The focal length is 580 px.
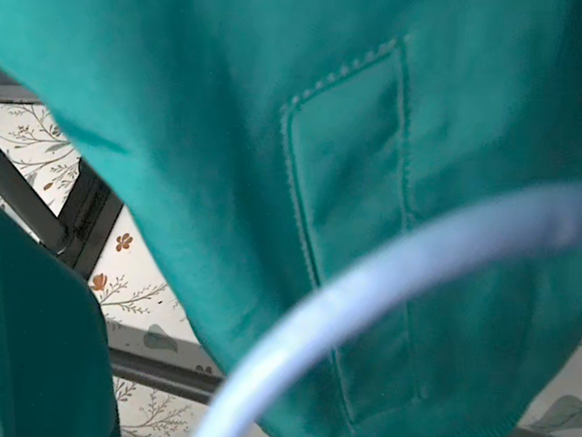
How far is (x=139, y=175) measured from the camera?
95mm

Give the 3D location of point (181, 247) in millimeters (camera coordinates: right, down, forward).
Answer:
(-22, 5, 109)

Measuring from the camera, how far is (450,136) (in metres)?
0.120

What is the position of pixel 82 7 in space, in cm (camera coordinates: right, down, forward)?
(-2.9, -2.7, 7.8)

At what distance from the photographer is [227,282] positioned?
0.389 feet

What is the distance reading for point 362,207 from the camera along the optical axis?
12.4cm

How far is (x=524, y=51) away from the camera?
0.114 meters

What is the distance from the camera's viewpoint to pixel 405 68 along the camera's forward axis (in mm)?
108

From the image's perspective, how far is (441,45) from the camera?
4.26 inches

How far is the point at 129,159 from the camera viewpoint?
0.093 metres

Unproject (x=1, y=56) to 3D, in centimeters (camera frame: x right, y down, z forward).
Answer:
(-4.3, -2.2, 8.1)

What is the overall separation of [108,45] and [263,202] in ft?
0.142

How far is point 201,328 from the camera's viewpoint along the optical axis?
131mm
